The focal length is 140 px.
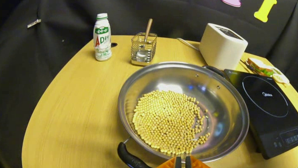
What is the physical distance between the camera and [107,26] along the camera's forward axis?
425mm

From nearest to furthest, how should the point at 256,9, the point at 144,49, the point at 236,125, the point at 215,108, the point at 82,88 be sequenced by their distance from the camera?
the point at 236,125, the point at 215,108, the point at 82,88, the point at 144,49, the point at 256,9

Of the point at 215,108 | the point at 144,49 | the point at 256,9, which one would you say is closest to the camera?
the point at 215,108

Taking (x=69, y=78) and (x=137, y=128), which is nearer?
(x=137, y=128)

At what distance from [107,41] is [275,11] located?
3.908 ft

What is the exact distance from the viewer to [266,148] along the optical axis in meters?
0.17

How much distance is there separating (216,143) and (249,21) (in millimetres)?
974

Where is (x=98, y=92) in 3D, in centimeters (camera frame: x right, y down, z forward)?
(-14.7, 2.5, 36.6)

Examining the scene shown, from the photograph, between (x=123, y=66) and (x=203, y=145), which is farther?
(x=123, y=66)

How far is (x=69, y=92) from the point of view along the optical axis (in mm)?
358

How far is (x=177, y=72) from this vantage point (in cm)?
35.9

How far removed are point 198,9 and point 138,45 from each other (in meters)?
0.56

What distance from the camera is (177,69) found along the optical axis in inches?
14.03

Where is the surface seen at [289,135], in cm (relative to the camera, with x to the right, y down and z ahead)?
(35.7, 14.6, 17.6)

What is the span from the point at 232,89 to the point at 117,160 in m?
0.32

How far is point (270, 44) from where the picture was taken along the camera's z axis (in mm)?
772

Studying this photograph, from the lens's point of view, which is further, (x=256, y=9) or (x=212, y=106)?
(x=256, y=9)

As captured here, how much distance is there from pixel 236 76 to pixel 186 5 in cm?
59.5

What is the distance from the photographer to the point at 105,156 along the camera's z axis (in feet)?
0.73

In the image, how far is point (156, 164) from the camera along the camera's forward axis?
0.689ft

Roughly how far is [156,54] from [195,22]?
430 mm

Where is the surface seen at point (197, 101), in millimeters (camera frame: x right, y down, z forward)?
(126, 52, 330)

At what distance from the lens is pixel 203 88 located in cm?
34.3
